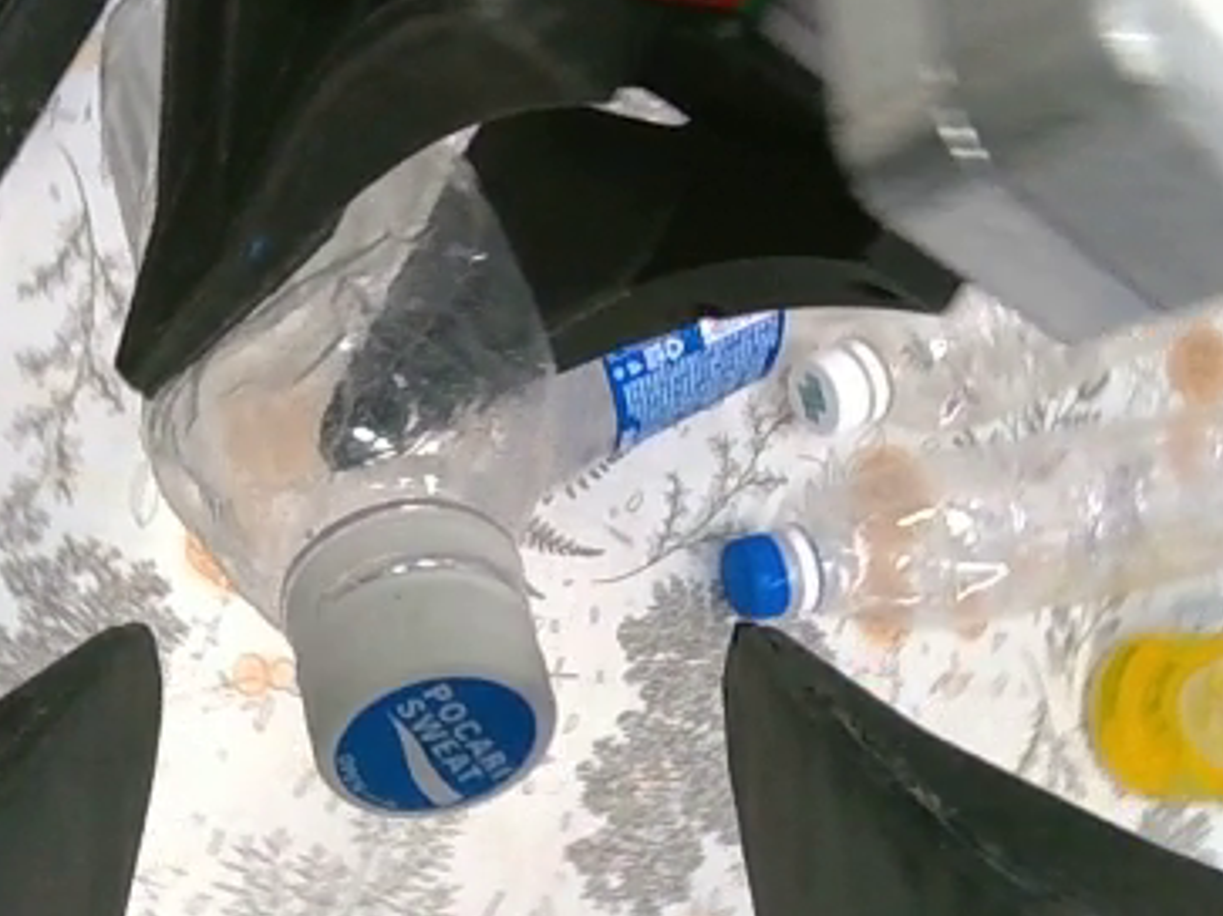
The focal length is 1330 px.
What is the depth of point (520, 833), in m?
0.44
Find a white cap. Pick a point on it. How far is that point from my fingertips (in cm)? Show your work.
Where the fingertips would meet: at (443, 656), depth: about 14.9 cm
White cap: at (405, 604), depth: about 15.5 cm
Ahead = object depth - fingertip depth = 15.5 - 14.9 = 0.6 cm
Right of the fingertips: about -0.4 cm
Down from the fingertips: about -0.5 cm
Total distance = sqrt(ahead^2 + right^2 + down^2) = sqrt(0.6^2 + (-0.4)^2 + (-0.5)^2) = 0.9 cm
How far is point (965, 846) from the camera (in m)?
0.09
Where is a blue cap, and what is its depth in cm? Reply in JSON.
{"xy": [759, 570], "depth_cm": 45.3}
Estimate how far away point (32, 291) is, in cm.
41.3
